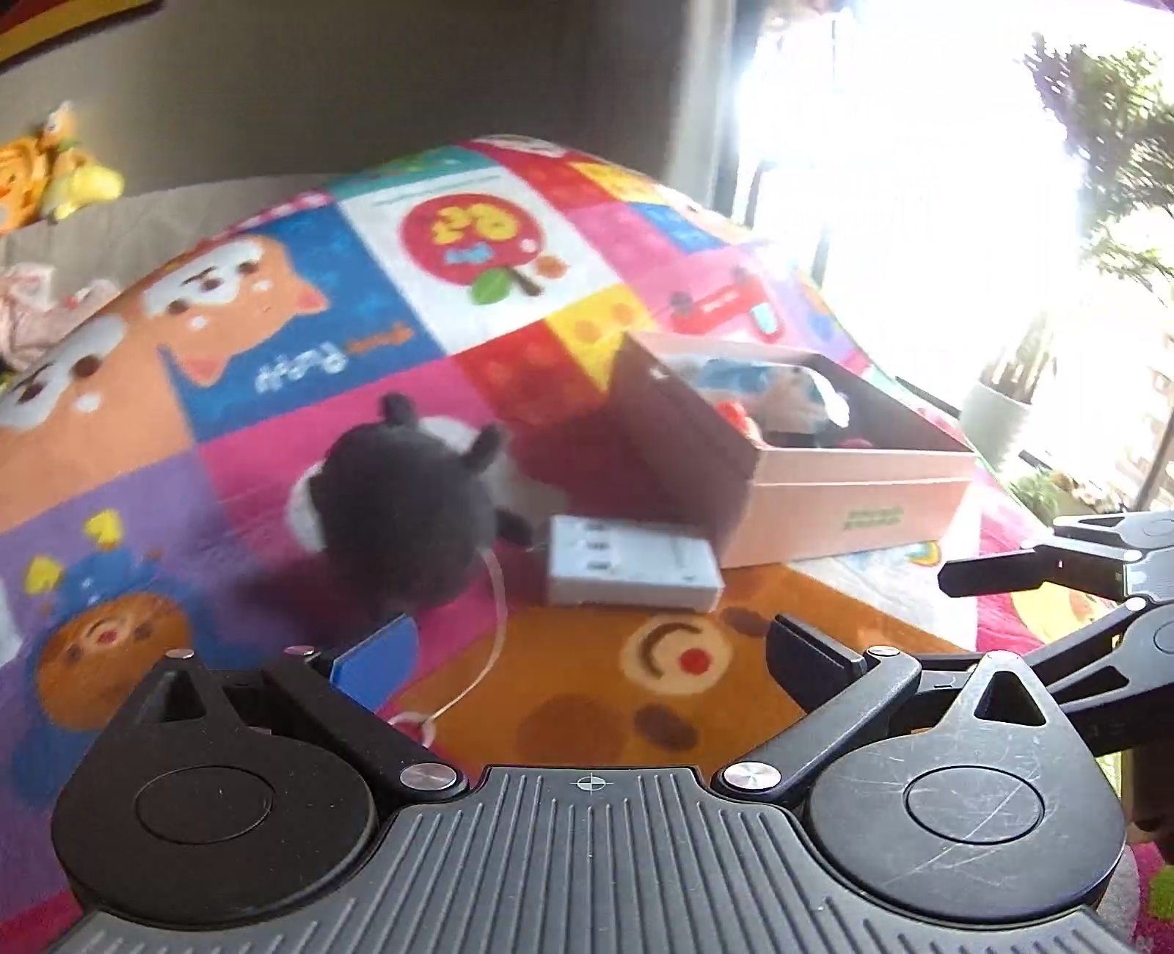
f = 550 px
**Question:** If this photo were flipped top-to-bottom, would the white power adapter appear to the left or right of the black plush toy?
**Answer:** Right.

**Question:** To widen the gap between the white power adapter and the black plush toy by moving only the black plush toy, should it be shoved right or left in the image?
**Answer:** Left.

**Question:** Turning the photo upside down by flipping it top to bottom, on which side would the pink open box at 829,500 appear, right or left?
**Answer:** Right.

